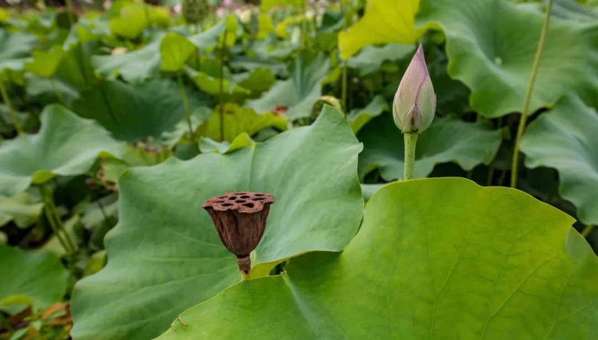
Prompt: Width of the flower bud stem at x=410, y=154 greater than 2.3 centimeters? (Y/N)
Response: N.

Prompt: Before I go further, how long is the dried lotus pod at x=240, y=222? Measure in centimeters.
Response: 10 centimeters.

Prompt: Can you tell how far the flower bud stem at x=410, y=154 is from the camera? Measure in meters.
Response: 0.70 meters.

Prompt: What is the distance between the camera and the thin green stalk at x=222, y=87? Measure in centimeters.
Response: 161 centimeters.

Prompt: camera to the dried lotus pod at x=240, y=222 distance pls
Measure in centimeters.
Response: 65 centimeters.

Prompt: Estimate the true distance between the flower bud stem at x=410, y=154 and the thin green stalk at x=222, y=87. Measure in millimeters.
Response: 991 millimeters.

